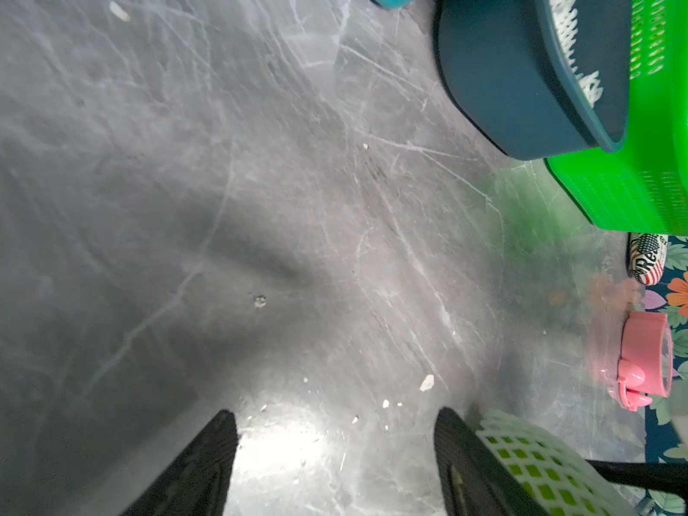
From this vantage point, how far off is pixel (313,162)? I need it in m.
0.137 meters.
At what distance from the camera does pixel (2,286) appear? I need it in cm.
7.8 centimeters.
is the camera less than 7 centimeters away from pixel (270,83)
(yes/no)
No.
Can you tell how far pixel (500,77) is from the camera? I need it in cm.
16.9 centimeters.
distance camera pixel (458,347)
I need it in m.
0.199 meters.
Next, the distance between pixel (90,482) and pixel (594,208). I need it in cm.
45.2 centimeters.
